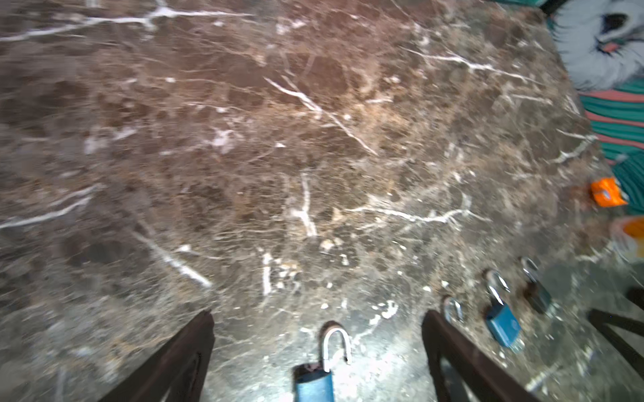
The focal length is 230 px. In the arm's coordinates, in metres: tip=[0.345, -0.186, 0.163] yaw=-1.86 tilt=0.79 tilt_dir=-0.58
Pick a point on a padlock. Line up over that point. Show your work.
Padlock: at (504, 325)
Where the gripper would land: (272, 289)
Error right in the image ≈ 0.286 m
Error up in the image ≈ -0.047 m
Image right, in the arm's axes = (cos(yaw), sin(yaw)) = (cos(-1.86), sin(-1.86)) = (-0.285, -0.958)
Image up, in the arm's axes = (-sin(yaw), cos(yaw)) = (0.958, -0.285)
Move = error right × image right + error up × image up = 0.286 × (-0.285, -0.958) + (-0.047) × (0.958, -0.285) = (-0.127, -0.261) m
Target = tip + move = (0.345, -0.186) + (-0.127, -0.261) = (0.218, -0.447) m
Distance to move = √((-0.127)² + (-0.261)²) = 0.290 m
Lined up before the move (within 0.02 m)? 0.290 ≥ 0.02, so no
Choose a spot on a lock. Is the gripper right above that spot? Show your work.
Lock: at (314, 381)
Where the gripper would land: (272, 289)
Error right in the image ≈ 0.041 m
Error up in the image ≈ -0.075 m
Image right, in the arm's axes = (cos(yaw), sin(yaw)) = (cos(-1.86), sin(-1.86)) = (-0.285, -0.958)
Image up, in the arm's axes = (-sin(yaw), cos(yaw)) = (0.958, -0.285)
Move = error right × image right + error up × image up = 0.041 × (-0.285, -0.958) + (-0.075) × (0.958, -0.285) = (-0.084, -0.018) m
Target = tip + move = (0.345, -0.186) + (-0.084, -0.018) = (0.261, -0.204) m
Distance to move = √((-0.084)² + (-0.018)²) = 0.086 m
Lined up (within 0.02 m)? 0.086 ≥ 0.02, so no
